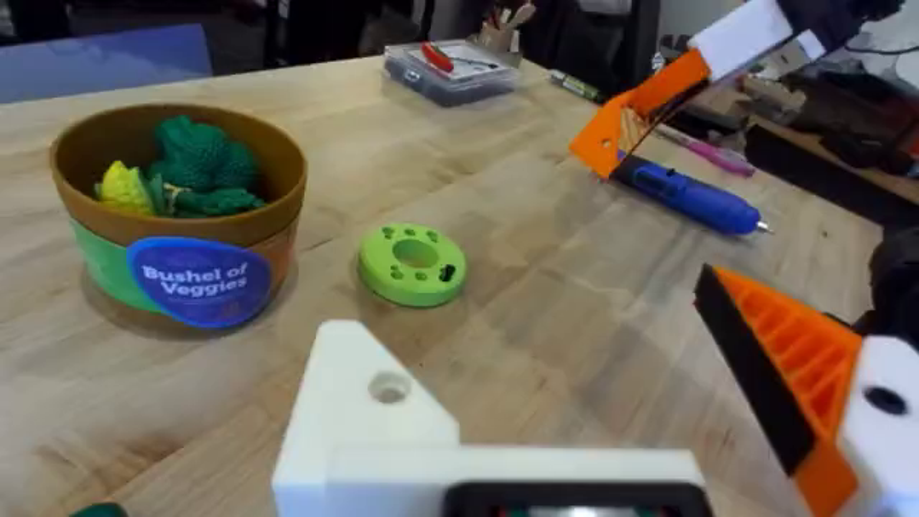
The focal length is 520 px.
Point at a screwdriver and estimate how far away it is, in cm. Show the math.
Position in the image: (691, 196)
Opposite edges: (687, 214), (702, 183)
Apparent span = √((702 − 687)² + (214 − 183)²) = 34 px
True span ≈ 4.1 cm
Depth = focal length × true span / apparent span = 520 × 4.1 / 34 = 62.7 cm
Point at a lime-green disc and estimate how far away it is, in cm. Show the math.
Position in the image: (409, 259)
Opposite edges: (359, 254), (466, 276)
Apparent span = √((466 − 359)² + (276 − 254)²) = 109 px
True span ≈ 8.6 cm
Depth = focal length × true span / apparent span = 520 × 8.6 / 109 = 41.0 cm
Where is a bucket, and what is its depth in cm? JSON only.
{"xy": [193, 270], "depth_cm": 28.9}
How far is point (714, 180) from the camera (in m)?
0.788
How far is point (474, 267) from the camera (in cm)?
46.3
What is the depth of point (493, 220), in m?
0.535
